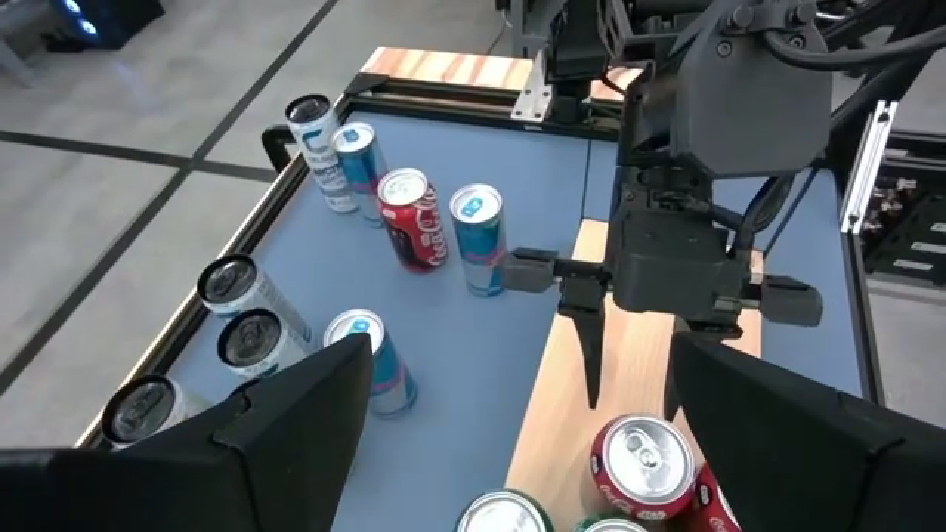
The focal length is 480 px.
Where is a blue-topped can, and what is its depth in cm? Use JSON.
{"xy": [478, 200], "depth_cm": 48.3}
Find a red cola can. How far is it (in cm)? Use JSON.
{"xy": [405, 189], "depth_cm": 52.1}
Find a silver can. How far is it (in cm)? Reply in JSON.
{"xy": [311, 113], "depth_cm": 57.1}
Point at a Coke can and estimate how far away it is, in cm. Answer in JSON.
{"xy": [642, 452], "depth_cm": 29.1}
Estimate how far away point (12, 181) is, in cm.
207.2
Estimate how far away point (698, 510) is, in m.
0.311
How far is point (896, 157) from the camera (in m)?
0.642
